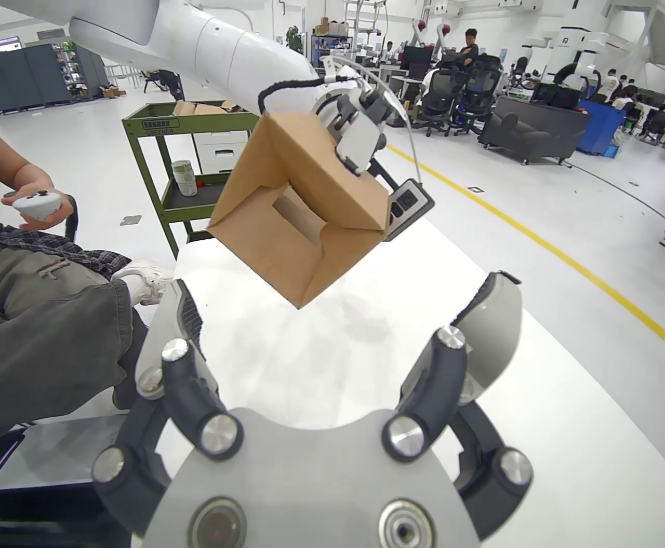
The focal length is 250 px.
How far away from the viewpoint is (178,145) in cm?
276.6

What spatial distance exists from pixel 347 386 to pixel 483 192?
262.0 cm

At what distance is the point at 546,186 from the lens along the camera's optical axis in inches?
96.26

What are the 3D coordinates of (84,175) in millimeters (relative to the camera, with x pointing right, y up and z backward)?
(-2138, 847, -2191)

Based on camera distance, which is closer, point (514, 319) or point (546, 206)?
point (514, 319)

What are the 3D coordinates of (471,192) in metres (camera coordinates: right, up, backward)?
(1.447, 0.704, -2.260)

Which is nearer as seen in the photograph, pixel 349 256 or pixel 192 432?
pixel 192 432

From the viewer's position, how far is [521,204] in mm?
2100

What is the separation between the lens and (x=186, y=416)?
67 mm

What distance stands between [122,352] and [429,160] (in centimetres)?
328.8

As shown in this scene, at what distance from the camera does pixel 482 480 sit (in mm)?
62

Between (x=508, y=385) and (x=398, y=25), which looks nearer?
(x=508, y=385)

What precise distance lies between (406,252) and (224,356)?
400 mm

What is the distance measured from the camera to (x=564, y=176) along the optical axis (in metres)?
2.711

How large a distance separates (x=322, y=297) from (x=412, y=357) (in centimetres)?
17.4

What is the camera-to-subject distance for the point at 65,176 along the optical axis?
7.169ft

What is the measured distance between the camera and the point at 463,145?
3431 millimetres

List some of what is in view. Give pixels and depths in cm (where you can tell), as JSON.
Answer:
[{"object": "controller", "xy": [36, 203]}, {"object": "carton", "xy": [296, 218], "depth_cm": 16.8}, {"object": "green cart", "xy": [149, 172]}]
